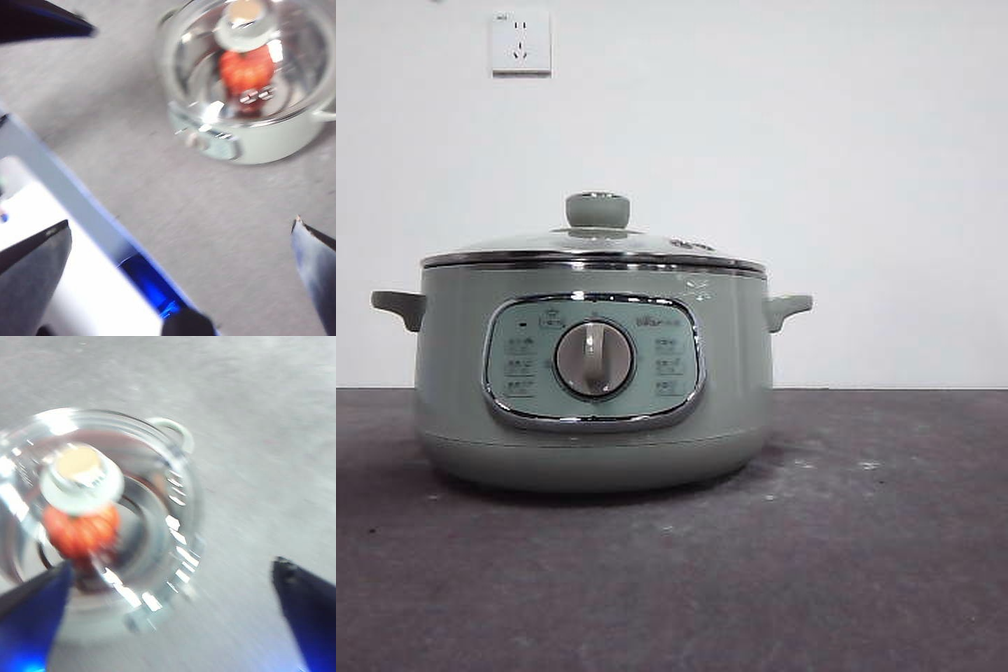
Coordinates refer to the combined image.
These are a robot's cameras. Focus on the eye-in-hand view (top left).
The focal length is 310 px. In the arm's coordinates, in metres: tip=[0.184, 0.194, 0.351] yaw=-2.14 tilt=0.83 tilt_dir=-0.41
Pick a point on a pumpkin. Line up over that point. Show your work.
Pumpkin: at (245, 73)
Where the gripper would land: (220, 291)
Gap right in the image ≈ 0.052 m
Gap up in the image ≈ 0.275 m
Image right, in the arm's axes = (cos(yaw), sin(yaw)) = (cos(-2.14), sin(-2.14)) = (-0.539, -0.842)
Image up, in the arm's axes = (-sin(yaw), cos(yaw)) = (0.842, -0.539)
Move = gap right * image right + gap up * image up = 0.052 * (-0.539, -0.842) + 0.275 * (0.842, -0.539) = (0.204, -0.192) m
Goal = tip + move = (0.184, 0.194) + (0.204, -0.192) = (0.388, 0.002) m
Distance to move = sqrt(0.204^2 + (-0.192)^2) = 0.280 m
Lined up already (within 0.02 m)? 0.280 >= 0.02, so no
